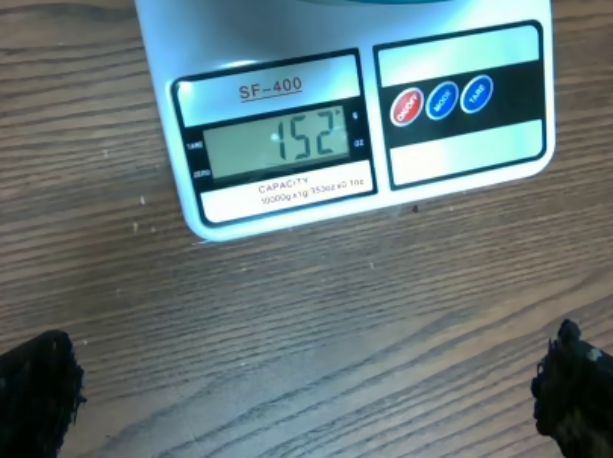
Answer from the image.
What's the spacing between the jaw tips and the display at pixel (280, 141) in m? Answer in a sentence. Right now, the display at pixel (280, 141) is 0.102 m from the gripper tips.
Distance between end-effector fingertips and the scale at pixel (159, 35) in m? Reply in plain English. Distance from the fingertips to the scale at pixel (159, 35): 0.124 m.
